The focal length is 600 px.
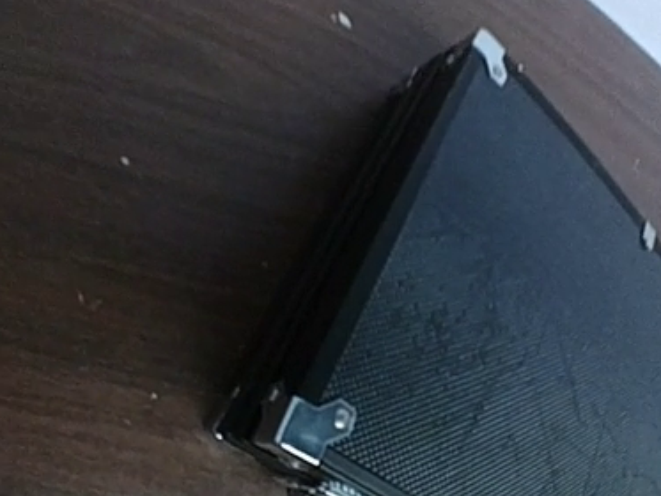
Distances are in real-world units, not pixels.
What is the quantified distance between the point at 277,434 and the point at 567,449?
0.14m

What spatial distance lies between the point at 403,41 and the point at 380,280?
0.18 metres

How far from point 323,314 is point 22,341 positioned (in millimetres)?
106

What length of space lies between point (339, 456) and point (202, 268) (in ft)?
0.31

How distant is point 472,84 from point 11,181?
18.7 cm

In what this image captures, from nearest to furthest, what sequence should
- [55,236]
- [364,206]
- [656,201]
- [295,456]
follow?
[295,456], [55,236], [364,206], [656,201]

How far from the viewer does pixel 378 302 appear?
19.3 centimetres

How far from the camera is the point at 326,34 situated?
290 mm

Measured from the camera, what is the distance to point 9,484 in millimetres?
173

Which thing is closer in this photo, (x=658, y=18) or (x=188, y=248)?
(x=188, y=248)

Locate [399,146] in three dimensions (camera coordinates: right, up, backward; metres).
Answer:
(0.028, 0.042, -0.240)

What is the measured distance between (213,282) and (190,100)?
0.256ft

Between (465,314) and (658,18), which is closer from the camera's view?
(465,314)

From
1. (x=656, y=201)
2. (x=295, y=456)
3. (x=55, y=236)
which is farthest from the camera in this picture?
(x=656, y=201)

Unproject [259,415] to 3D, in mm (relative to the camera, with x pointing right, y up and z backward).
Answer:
(-23, -53, -183)

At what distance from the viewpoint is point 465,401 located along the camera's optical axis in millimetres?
204

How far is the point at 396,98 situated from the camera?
0.997 feet

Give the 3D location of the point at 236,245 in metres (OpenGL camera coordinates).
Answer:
(-0.038, 0.001, -0.240)

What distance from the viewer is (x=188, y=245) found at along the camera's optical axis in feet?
0.75

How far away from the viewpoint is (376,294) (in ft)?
0.64

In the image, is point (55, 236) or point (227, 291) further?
point (227, 291)

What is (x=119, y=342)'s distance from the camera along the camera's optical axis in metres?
0.21

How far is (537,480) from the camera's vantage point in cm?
21.5
